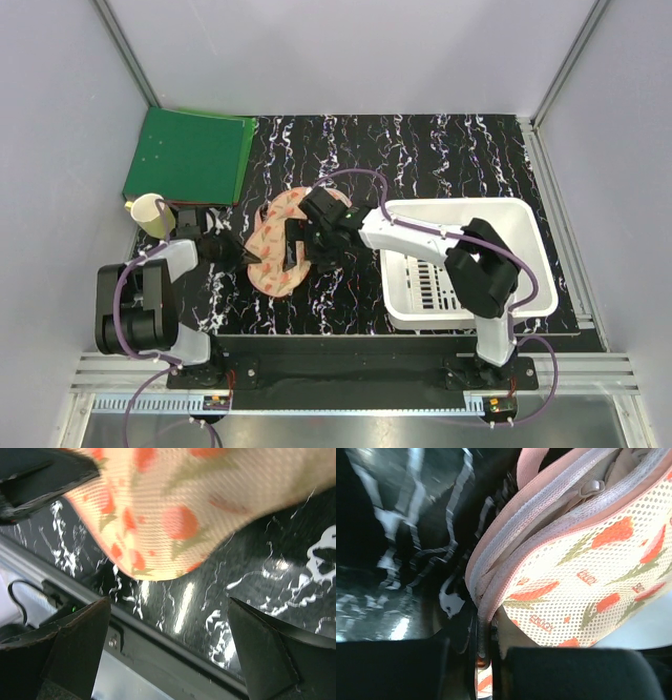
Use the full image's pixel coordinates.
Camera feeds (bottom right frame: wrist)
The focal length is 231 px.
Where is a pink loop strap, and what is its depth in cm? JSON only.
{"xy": [535, 454], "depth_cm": 11.8}
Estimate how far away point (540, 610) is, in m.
0.154
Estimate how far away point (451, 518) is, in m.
0.113
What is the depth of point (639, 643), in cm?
34.9
